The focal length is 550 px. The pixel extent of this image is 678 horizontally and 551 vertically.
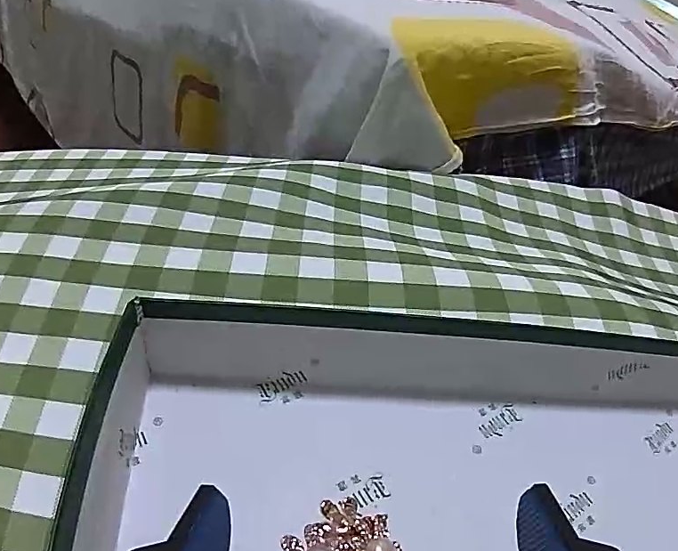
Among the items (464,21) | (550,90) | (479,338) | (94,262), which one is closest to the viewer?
(479,338)

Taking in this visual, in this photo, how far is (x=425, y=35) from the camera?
0.35 meters

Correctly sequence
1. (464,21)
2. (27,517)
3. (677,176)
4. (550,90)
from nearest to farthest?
(27,517)
(464,21)
(550,90)
(677,176)

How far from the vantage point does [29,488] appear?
14.6cm

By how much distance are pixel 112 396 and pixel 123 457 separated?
0.067 ft

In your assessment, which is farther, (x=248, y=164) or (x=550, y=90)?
(x=550, y=90)

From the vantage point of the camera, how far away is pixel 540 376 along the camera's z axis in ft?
0.61

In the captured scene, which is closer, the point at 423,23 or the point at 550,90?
the point at 423,23

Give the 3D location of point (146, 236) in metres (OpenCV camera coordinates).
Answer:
(-0.089, -0.020, 0.244)

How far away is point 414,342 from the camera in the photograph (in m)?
0.18

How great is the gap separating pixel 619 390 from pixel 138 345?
0.18 meters

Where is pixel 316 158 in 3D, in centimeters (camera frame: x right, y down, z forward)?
(-1.7, -8.6, 39.4)

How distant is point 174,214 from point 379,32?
0.18m

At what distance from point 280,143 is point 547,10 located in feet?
1.47

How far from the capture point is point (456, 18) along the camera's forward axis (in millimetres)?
397

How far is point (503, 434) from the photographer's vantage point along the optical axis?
18.2 centimetres

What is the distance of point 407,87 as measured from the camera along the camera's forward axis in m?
0.34

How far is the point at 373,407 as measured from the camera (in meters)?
0.18

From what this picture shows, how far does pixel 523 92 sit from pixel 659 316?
249 millimetres

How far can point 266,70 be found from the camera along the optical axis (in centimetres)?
41.6

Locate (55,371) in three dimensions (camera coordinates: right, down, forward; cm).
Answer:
(-10.5, 3.2, 18.2)

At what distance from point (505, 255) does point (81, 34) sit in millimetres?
716

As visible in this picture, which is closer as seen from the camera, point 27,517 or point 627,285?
point 27,517
